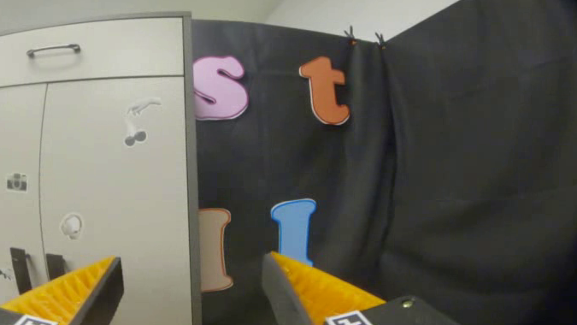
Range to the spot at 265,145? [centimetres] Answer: 81.8
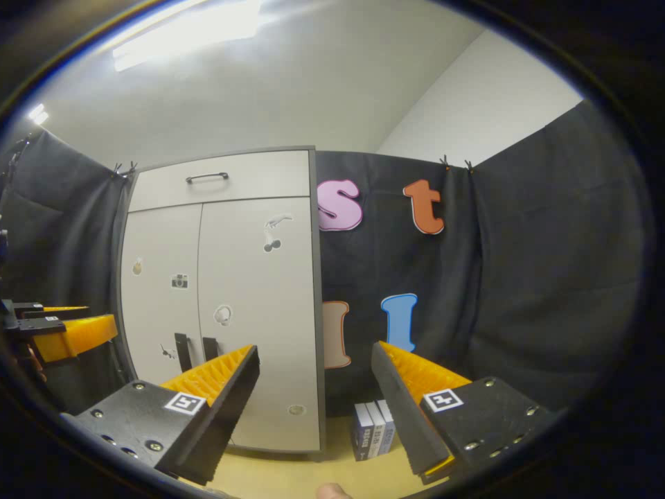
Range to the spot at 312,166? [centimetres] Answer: 52.6
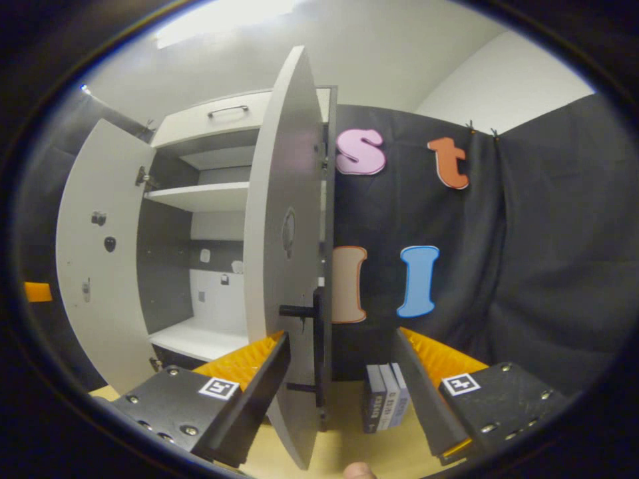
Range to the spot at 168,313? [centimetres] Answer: 56.2
